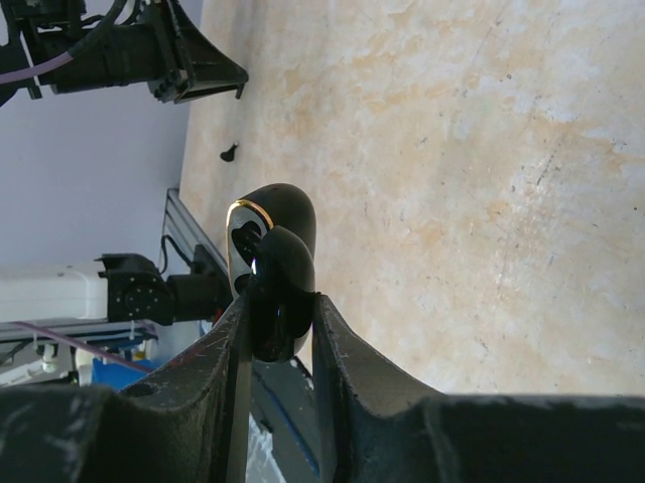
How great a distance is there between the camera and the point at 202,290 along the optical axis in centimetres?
55.0

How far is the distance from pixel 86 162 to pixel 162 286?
0.340m

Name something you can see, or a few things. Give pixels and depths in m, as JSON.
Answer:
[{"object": "charging case", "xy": [272, 216], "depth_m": 0.142}]

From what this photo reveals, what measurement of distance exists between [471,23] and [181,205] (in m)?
0.591

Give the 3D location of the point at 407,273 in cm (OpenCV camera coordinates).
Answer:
(5.8, 2.2, 30.3)

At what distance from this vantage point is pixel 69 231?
2.429 ft

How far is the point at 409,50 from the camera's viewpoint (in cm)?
30.0

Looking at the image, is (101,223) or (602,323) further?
(101,223)

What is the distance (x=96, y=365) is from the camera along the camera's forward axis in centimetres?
82.8

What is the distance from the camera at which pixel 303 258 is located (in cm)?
13.6

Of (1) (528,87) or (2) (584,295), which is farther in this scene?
(1) (528,87)

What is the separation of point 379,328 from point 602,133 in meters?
0.188

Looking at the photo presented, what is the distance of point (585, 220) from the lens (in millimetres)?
209

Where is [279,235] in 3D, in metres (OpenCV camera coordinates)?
(-0.013, -0.002, 0.134)

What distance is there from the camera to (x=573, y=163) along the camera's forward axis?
0.213 metres

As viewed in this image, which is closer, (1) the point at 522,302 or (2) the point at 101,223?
(1) the point at 522,302

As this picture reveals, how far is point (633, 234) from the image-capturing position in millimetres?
194

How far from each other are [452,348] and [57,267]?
424 mm
